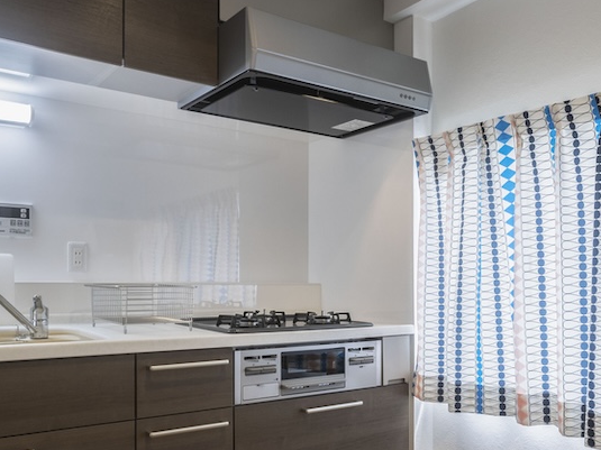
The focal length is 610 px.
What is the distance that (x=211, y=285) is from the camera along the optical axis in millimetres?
2716

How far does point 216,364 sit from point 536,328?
1.13 m

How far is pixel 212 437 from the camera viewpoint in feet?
6.51

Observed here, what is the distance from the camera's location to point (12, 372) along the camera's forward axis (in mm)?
1707

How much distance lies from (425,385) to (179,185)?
1329 millimetres

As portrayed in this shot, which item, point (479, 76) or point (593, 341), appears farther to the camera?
point (479, 76)

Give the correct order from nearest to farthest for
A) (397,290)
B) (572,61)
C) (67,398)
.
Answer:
(67,398) < (572,61) < (397,290)

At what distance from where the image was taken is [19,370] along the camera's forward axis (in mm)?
1716

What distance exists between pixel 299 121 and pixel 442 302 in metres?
1.01

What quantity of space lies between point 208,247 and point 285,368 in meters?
0.78

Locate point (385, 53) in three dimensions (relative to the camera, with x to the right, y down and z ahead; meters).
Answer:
(0.34, -0.66, 2.40)

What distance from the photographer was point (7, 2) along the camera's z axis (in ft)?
6.43

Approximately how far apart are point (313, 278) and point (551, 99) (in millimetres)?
1379

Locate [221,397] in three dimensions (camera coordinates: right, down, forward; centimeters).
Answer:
(-25, 57, 202)

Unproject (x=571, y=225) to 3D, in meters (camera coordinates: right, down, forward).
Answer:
(0.92, 0.00, 1.99)

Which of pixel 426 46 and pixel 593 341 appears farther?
pixel 426 46

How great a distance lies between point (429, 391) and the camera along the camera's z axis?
244 centimetres

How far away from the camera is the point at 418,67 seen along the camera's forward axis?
98.5 inches

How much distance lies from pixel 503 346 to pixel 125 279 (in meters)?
1.51

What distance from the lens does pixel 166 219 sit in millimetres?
2631

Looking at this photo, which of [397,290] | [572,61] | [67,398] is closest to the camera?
[67,398]

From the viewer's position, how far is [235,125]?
283cm

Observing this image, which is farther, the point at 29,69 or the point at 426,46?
the point at 426,46
